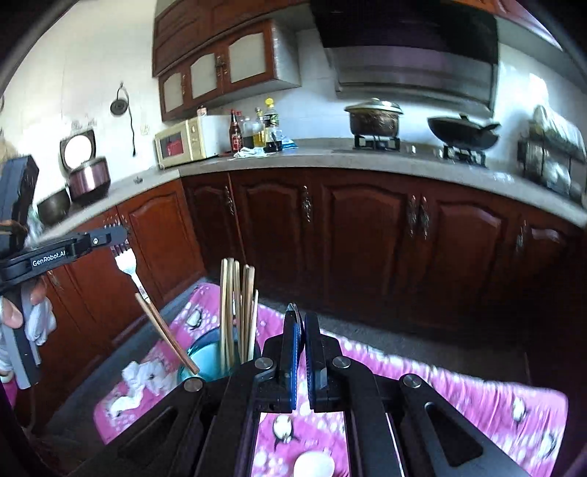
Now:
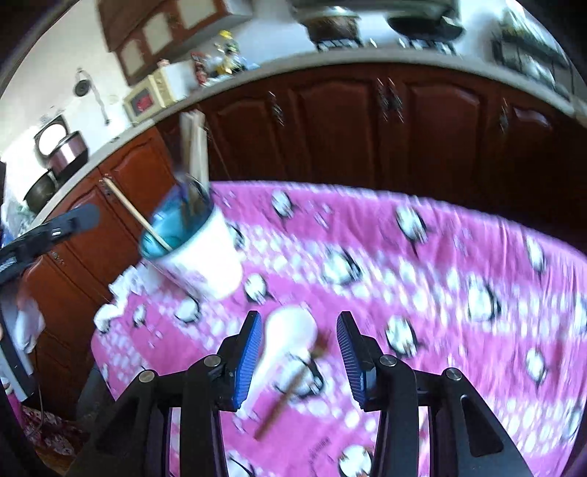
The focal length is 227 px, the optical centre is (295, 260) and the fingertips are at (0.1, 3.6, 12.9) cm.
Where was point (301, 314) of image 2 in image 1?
[322, 460]
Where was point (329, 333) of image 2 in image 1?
[344, 473]
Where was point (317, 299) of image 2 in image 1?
[337, 447]
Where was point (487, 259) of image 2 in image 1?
[478, 419]
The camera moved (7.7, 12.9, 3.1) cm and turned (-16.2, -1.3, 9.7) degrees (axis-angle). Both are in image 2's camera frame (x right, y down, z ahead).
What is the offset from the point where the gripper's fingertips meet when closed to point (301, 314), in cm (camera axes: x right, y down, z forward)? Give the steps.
Match in image 1: (322, 460)
Lens distortion: too large to triangulate
Depth by eye ≈ 25.8 cm
Right of the camera = (x - centre x) * depth / focal length = (301 - 295) * 25.8 / 227 = 0.7 cm
Down from the camera = (y - centre y) * depth / focal length = (314 - 260) * 25.8 / 227 = 6.1 cm
From the fingertips = (right, down, depth) - fingertips = (0.7, 6.1, 25.8) - (0.1, 3.6, 12.9) = (0.6, 2.5, 12.9) cm
Between the fingers? no
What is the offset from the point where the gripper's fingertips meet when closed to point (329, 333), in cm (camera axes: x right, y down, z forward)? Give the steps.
Match in image 1: (344, 473)
Lens distortion: too large to triangulate
Depth by eye ≈ 23.7 cm
Right of the camera ≈ 3.7 cm
Down from the camera ≈ 8.0 cm
From the fingertips = (right, down, depth) - fingertips = (3.7, 8.0, 23.7) - (0.1, 3.6, 12.9) = (3.6, 4.4, 10.8) cm
Between the fingers? no
